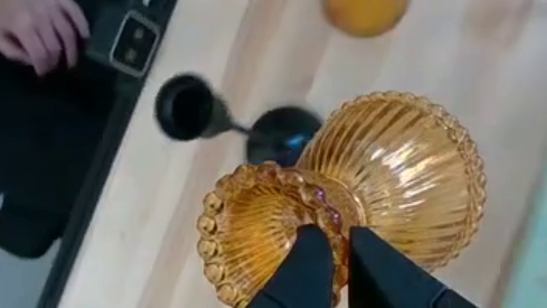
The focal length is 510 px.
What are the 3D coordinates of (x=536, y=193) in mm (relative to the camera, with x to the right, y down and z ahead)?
(184, 28, 342)

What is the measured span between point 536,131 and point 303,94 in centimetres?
17.4

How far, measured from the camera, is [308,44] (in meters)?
0.406

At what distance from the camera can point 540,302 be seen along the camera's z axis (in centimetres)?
33.2

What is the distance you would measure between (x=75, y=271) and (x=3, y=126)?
361 mm

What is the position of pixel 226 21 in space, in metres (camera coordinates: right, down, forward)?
(-0.039, -0.111, 0.430)

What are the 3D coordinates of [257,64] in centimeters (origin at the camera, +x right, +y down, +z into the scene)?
(-1.3, -7.3, 41.7)

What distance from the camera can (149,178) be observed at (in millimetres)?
433

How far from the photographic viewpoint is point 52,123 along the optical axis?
709 millimetres

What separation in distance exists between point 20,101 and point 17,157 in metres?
0.077

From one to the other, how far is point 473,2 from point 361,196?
30.9 cm

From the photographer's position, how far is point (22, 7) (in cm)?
67.7

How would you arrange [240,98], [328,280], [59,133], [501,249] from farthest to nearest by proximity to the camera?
[59,133], [240,98], [501,249], [328,280]

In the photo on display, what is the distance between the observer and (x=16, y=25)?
675mm

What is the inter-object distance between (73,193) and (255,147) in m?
0.410

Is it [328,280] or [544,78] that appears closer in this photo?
[328,280]

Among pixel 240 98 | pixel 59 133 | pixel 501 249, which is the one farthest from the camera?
pixel 59 133

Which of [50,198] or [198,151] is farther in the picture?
[50,198]

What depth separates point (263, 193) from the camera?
0.389ft

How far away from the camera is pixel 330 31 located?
402 millimetres

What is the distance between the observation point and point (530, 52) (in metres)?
0.355

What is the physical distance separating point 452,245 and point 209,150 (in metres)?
0.312

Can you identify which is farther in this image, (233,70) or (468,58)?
(233,70)
